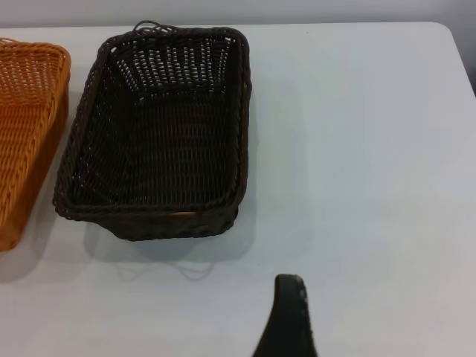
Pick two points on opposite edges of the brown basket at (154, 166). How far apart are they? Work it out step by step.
Real span ≈ 19.2 cm
Edge pixels: (73, 125), (247, 139)
Span in the image = √((247 - 73)² + (139 - 125)²) = 175 px
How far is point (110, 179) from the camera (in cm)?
53.4
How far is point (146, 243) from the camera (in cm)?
52.1
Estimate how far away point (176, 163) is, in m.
0.575
